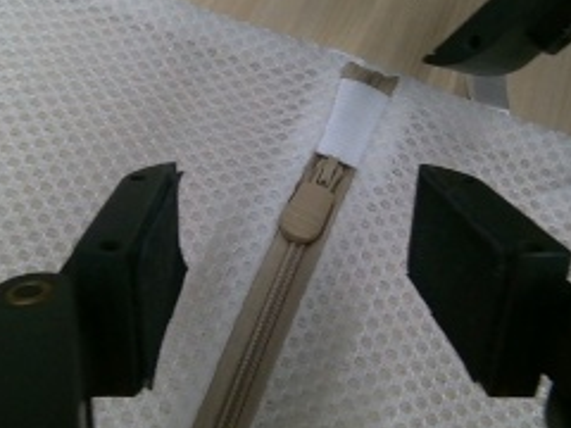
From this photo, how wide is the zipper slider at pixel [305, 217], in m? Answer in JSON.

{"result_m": 0.011}

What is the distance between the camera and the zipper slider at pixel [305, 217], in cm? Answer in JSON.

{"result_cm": 13.6}

